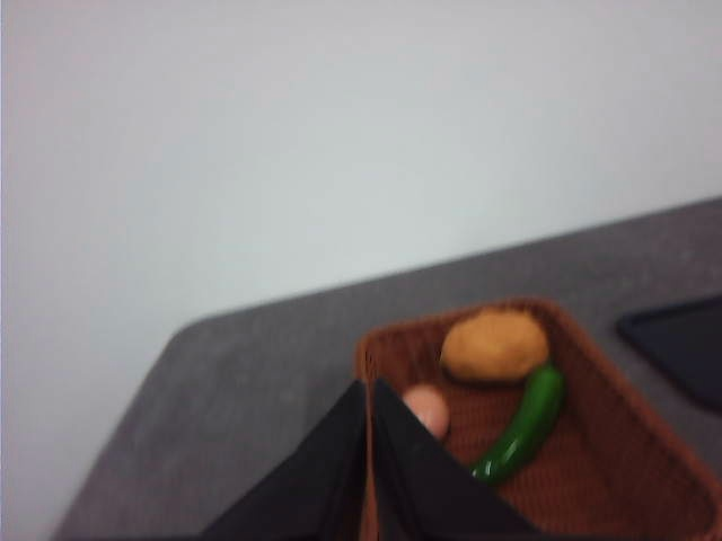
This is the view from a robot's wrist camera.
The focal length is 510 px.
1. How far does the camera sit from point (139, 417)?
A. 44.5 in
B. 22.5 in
B
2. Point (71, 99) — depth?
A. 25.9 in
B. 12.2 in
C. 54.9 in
A
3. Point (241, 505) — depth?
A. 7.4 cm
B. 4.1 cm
A
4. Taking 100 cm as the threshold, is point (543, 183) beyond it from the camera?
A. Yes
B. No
B
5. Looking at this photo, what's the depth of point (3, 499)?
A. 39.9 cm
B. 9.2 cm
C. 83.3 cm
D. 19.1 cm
C
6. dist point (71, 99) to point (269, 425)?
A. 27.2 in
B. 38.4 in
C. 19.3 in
C
